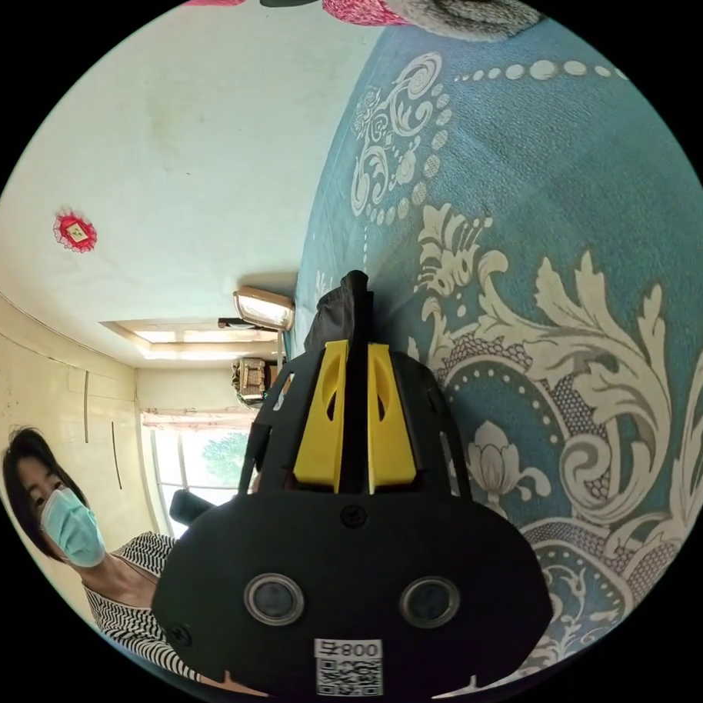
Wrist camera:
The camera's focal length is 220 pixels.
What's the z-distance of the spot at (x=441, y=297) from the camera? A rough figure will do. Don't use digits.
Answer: ten centimetres
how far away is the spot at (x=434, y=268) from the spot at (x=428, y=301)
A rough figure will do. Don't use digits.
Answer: two centimetres
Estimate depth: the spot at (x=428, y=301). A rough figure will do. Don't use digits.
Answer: eleven centimetres
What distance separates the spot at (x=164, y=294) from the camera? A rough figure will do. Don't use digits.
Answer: seventy-seven centimetres
